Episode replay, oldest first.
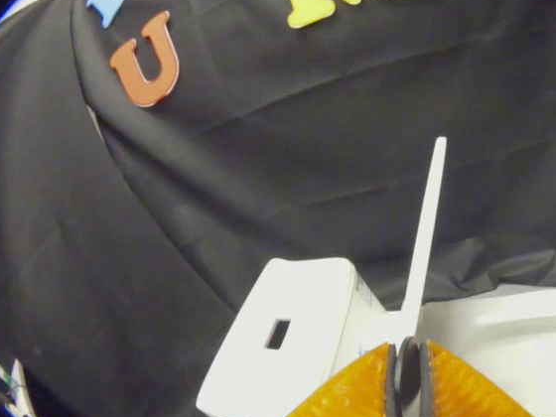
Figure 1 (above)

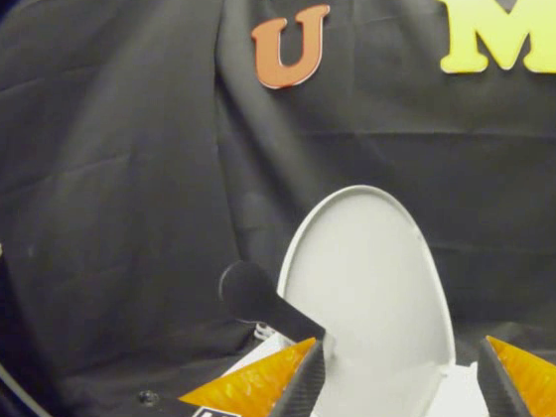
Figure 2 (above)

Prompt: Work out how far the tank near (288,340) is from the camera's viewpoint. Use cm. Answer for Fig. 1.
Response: 44.5

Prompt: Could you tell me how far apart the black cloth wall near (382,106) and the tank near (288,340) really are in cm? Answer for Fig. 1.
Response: 68.7

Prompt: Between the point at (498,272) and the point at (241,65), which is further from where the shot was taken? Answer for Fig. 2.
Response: point at (241,65)

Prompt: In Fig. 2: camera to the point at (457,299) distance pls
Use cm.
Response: 92.6

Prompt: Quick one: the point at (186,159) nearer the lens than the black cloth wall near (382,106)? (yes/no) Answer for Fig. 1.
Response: no

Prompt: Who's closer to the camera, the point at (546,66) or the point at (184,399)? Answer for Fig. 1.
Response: point at (546,66)

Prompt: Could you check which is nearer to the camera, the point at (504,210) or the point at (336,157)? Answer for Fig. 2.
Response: point at (504,210)

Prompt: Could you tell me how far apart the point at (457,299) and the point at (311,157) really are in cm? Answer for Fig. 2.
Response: 77.4

